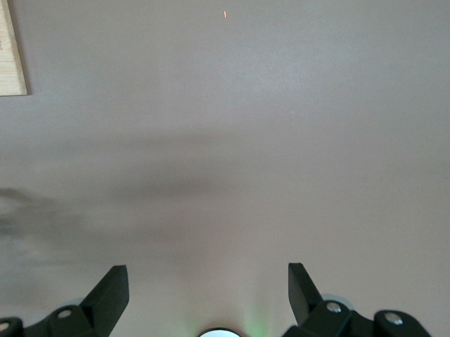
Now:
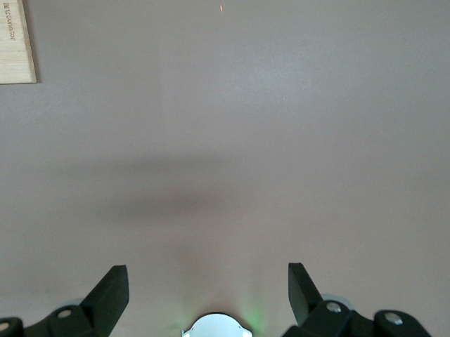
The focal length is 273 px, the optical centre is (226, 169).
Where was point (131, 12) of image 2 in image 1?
[126, 19]
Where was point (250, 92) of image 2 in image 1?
[256, 104]
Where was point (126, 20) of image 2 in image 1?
[122, 27]
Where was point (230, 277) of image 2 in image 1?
[234, 294]
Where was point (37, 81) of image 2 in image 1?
[28, 93]
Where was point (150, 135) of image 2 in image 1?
[150, 149]
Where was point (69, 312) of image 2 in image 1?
on the gripper
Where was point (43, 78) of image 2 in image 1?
[34, 90]
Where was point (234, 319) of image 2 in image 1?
[238, 335]
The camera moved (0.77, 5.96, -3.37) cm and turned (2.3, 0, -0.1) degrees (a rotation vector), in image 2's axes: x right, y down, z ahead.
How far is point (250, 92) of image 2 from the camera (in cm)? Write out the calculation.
In image 1: (256, 104)
Lens distortion: small
With the camera's turn undone = (256, 104) rotated by (-2.3, 0, 0.1) degrees = (256, 116)
Disparity in y = 116 - 92 = 24 px
Pixels from centre = 116 - 169 = -53 px
Depth = (focal length × move down - pixels from centre × move ahead) / disparity = (273 × 5.96 - (-53) × (-3.37)) / 24 = (1627.08 - 178.61) / 24 = 1448.47 / 24 = 60.4 cm
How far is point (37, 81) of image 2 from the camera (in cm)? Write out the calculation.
In image 1: (28, 93)
Lens distortion: small
With the camera's turn undone = (28, 93) rotated by (-2.3, 0, 0.1) degrees = (30, 104)
Disparity in y = 104 - 81 = 23 px
Pixels from centre = 104 - 169 = -65 px
Depth = (focal length × move down - pixels from centre × move ahead) / disparity = (273 × 5.96 - (-65) × (-3.37)) / 23 = (1627.08 - 219.05) / 23 = 1408.03 / 23 = 61.2 cm
